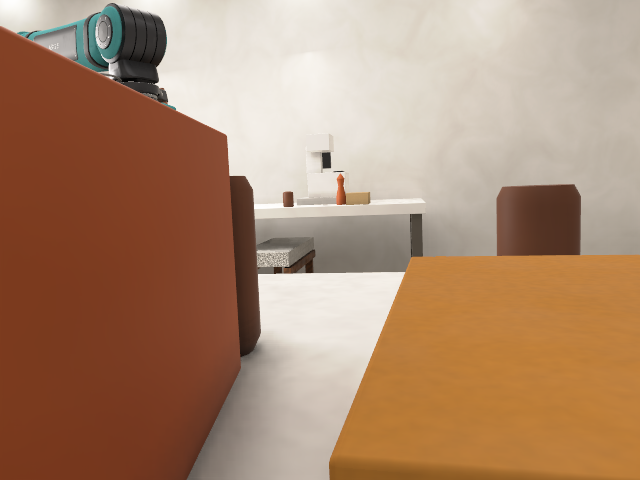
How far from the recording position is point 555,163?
169.80 inches

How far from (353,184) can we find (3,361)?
14.849 feet

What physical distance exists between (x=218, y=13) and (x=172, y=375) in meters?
4.924

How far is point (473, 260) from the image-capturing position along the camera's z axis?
317 millimetres

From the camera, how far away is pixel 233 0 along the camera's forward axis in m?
4.589

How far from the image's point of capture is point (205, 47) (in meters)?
4.674

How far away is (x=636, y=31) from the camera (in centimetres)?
411.1

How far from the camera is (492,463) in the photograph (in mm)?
91

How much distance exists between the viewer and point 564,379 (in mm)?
126

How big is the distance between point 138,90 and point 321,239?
3.945m

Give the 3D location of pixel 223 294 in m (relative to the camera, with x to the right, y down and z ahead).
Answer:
(-0.065, 0.037, 0.349)

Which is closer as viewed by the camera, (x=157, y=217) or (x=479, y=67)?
(x=157, y=217)

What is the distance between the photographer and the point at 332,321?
1.753ft

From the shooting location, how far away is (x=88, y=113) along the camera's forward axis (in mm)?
163

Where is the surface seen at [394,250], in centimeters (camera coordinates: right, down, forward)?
(65.9, 9.3, 460.4)

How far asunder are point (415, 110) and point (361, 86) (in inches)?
20.07

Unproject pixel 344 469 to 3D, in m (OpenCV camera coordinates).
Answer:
(0.004, 0.041, 0.094)

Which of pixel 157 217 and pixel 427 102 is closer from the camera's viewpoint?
pixel 157 217

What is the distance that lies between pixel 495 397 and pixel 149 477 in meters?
0.147

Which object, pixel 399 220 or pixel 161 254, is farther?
pixel 399 220

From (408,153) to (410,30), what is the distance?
3.356 ft

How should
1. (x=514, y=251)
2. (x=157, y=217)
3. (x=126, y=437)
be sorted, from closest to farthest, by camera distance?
(x=126, y=437)
(x=157, y=217)
(x=514, y=251)

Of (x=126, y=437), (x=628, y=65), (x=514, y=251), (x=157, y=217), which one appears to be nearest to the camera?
(x=126, y=437)
